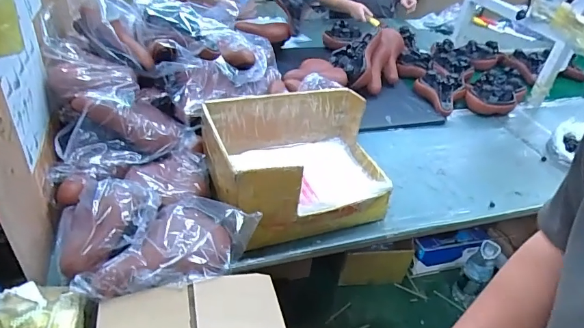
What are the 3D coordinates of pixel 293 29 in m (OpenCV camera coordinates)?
(0.007, -0.544, 1.666)

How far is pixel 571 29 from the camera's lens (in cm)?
140.4

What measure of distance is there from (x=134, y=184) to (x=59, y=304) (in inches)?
9.85

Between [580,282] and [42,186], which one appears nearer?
[580,282]

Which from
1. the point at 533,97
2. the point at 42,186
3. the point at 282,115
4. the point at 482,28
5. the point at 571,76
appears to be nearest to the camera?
the point at 42,186

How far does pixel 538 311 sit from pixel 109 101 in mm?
894

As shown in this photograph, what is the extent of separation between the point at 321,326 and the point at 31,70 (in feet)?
4.004

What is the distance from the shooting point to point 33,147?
32.72 inches

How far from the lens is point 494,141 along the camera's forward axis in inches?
54.39

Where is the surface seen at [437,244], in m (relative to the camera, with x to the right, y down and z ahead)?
(0.593, 0.328, 1.680)

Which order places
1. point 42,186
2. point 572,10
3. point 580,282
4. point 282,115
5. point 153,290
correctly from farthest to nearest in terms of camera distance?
1. point 572,10
2. point 282,115
3. point 42,186
4. point 153,290
5. point 580,282

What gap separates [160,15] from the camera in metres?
1.135

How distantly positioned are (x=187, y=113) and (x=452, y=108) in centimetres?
96.3

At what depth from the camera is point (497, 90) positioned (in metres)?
1.524

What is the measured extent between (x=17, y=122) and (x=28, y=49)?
20.2 centimetres

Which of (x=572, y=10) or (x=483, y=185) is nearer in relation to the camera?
(x=483, y=185)

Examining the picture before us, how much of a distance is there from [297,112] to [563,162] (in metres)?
0.876

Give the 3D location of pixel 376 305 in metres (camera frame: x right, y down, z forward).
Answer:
(0.337, 0.563, 1.642)

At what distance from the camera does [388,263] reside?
165.4 cm

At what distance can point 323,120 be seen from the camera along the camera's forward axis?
1.143 m

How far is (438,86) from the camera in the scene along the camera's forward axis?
5.104 feet

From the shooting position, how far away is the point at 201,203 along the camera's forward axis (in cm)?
84.3

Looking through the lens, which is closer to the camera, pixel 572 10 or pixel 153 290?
pixel 153 290
